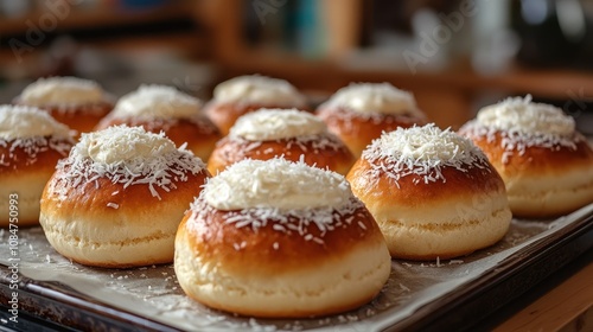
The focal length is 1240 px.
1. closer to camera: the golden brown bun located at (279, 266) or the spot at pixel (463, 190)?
the golden brown bun located at (279, 266)
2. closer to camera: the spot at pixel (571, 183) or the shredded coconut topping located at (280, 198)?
the shredded coconut topping located at (280, 198)
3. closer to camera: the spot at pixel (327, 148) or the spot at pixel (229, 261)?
the spot at pixel (229, 261)
